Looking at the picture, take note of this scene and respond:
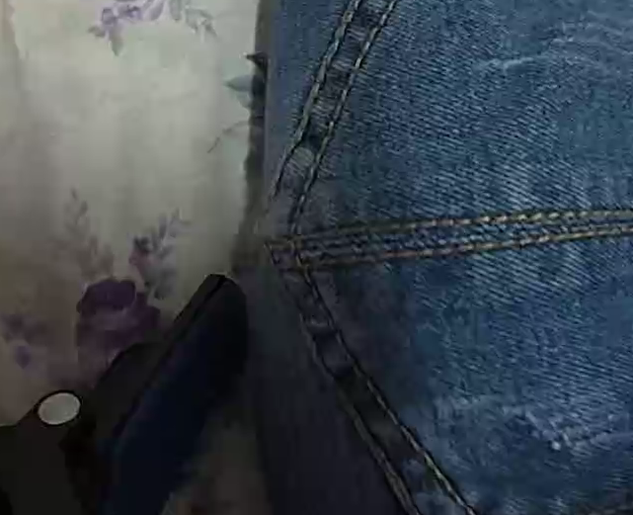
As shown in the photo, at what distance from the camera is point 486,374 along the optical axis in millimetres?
84

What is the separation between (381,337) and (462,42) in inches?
1.82

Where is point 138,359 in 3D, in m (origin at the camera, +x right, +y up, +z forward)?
(-0.028, -0.017, 0.092)

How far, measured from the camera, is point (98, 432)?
80 mm

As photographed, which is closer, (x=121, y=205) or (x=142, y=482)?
(x=142, y=482)

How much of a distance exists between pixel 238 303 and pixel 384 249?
33 mm

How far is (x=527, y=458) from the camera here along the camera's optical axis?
0.273 feet

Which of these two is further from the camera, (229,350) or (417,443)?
(229,350)

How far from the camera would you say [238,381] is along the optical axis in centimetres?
11.1

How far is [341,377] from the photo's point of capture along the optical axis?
91 mm

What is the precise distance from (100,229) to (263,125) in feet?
0.129

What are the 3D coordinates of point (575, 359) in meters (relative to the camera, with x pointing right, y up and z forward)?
(0.037, -0.016, 0.085)

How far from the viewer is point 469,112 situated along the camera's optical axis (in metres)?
0.086

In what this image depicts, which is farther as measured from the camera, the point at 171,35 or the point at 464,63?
the point at 171,35

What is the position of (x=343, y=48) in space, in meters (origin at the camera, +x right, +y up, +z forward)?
(0.004, 0.033, 0.093)

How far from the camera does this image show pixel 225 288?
0.106 metres

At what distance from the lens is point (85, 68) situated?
0.100m

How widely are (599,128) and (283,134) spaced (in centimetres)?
5.2

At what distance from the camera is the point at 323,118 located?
9.4 cm

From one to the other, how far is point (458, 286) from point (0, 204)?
0.074 meters

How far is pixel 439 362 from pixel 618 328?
2.9 cm
